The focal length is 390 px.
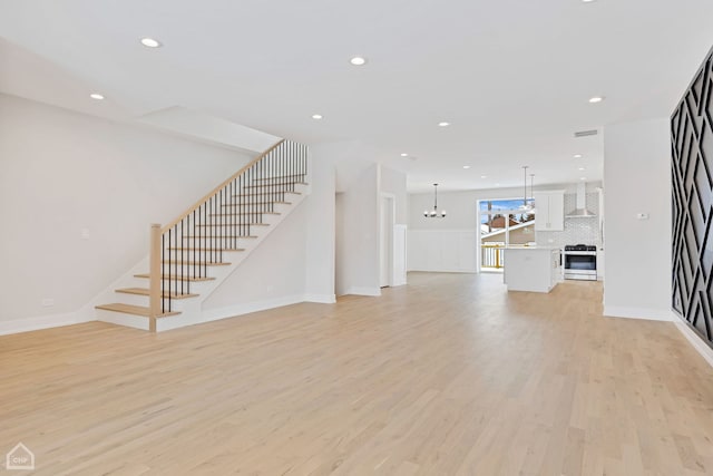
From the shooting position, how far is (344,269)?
8.31 meters

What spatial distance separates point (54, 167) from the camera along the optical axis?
5066 millimetres

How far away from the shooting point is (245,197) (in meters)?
7.57

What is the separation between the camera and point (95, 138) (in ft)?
18.0

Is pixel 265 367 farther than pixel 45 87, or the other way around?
pixel 45 87

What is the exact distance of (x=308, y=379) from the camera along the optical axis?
10.3ft

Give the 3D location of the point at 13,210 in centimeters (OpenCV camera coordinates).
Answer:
(-411, -33, 473)

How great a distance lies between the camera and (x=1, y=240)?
463 cm

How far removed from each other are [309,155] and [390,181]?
8.35 ft

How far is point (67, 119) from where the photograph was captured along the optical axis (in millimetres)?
5191

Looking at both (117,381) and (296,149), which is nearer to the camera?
(117,381)

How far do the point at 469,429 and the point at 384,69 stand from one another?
10.7 feet

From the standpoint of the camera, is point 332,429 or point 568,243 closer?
point 332,429

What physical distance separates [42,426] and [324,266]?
494cm

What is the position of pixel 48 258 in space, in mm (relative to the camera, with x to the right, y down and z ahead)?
(-3926, 256, 5027)

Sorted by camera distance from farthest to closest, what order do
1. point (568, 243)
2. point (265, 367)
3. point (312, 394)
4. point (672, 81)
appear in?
point (568, 243) > point (672, 81) > point (265, 367) > point (312, 394)

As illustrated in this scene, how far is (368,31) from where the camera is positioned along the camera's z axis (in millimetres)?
3203

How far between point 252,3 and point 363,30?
879mm

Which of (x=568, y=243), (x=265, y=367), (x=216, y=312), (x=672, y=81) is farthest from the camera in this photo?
(x=568, y=243)

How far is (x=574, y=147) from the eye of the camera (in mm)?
7199

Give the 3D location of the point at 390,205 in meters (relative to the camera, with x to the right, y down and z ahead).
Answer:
(0.77, -0.74, 8.98)

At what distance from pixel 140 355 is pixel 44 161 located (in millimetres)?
3049

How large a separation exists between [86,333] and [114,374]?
1.81 meters
